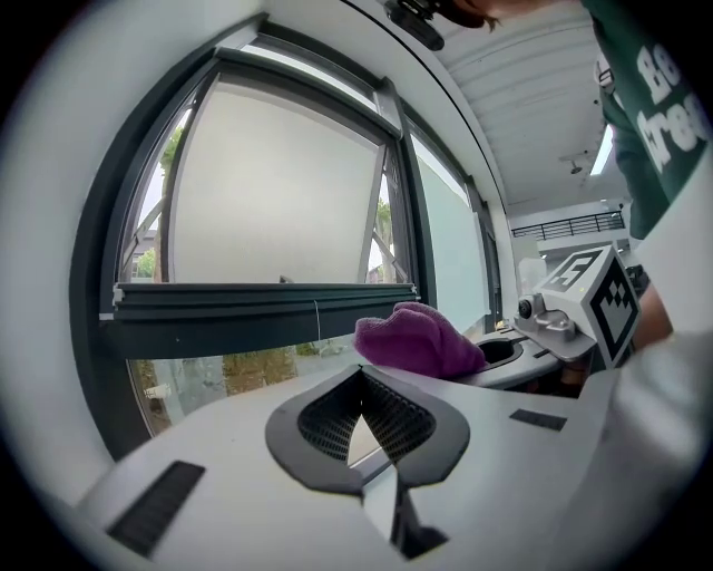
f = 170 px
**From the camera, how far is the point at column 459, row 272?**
121.1 cm.

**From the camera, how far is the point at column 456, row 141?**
125.0 cm.

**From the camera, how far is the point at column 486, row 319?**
172.8 cm.

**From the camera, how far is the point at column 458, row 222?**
131.2 cm.

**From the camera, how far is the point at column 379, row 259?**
75.7 cm.

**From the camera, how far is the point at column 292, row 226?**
55.3 cm.

